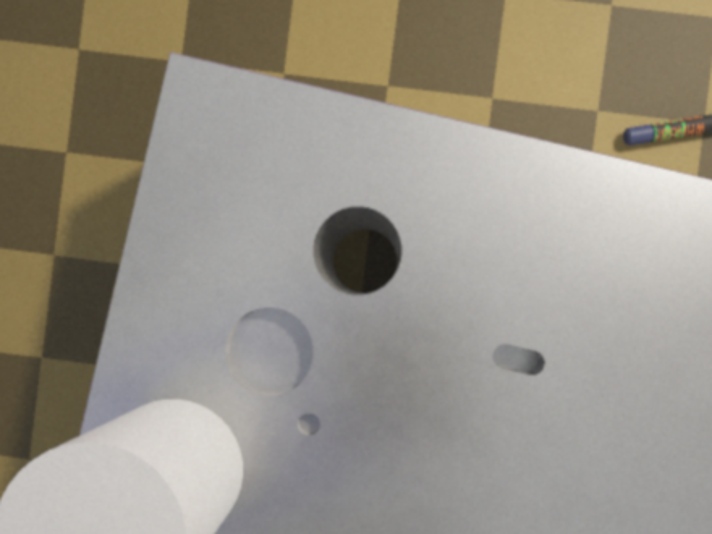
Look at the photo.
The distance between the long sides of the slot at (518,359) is 8 millimeters.
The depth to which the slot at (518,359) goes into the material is 10 millimeters.
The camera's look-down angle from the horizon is 87°.
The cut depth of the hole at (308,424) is 4 millimeters.
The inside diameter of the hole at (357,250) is 28 millimeters.
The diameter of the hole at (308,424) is 7 millimeters.
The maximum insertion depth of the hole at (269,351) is 6 millimeters.
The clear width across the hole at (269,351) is 28 millimeters.
